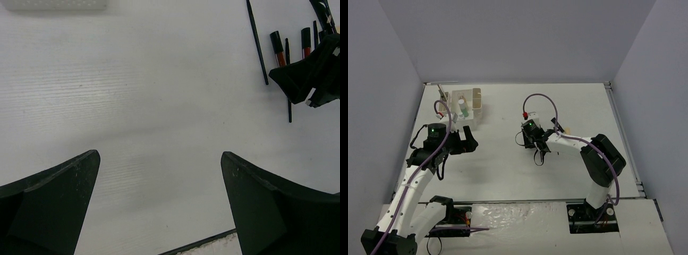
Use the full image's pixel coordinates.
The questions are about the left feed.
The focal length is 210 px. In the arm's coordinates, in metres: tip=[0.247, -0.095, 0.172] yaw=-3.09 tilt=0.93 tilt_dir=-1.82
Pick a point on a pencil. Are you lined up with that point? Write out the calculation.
Pencil: at (256, 40)
Where the gripper would land if lowered vertically: (123, 141)
Error right in the image ≈ 0.231 m
Error up in the image ≈ 0.175 m
Image right, in the arm's axes = (cos(yaw), sin(yaw)) = (cos(-3.09), sin(-3.09)) = (-0.999, -0.052)
Image up, in the arm's axes = (-sin(yaw), cos(yaw)) = (0.052, -0.999)
Move = error right × image right + error up × image up = 0.231 × (-0.999, -0.052) + 0.175 × (0.052, -0.999) = (-0.222, -0.187) m
New position = tip + move = (0.247, -0.095) + (-0.222, -0.187) = (0.025, -0.282) m
Length of the move = √((-0.222)² + (-0.187)²) = 0.290 m
Lined up (within 0.02 m)? 0.290 ≥ 0.02, so no
